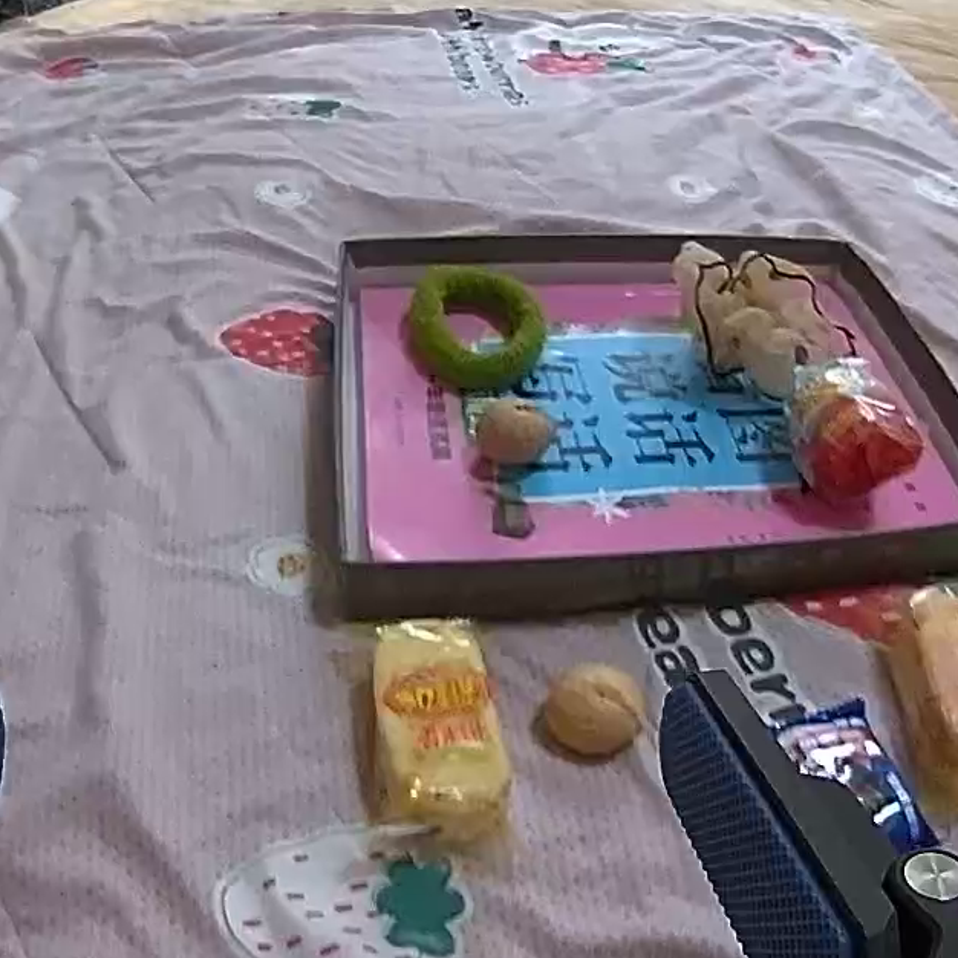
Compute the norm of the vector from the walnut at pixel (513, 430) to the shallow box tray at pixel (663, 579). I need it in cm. Looks like 9.5 centimetres.
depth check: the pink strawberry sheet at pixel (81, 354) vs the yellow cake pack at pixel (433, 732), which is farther I think the pink strawberry sheet.
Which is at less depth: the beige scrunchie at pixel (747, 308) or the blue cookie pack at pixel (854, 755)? the blue cookie pack
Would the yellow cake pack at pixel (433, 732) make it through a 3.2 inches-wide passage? yes
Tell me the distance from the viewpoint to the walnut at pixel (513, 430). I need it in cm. Somewhere near 40.8 centimetres.
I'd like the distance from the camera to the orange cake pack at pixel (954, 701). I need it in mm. 274 millimetres from the camera.
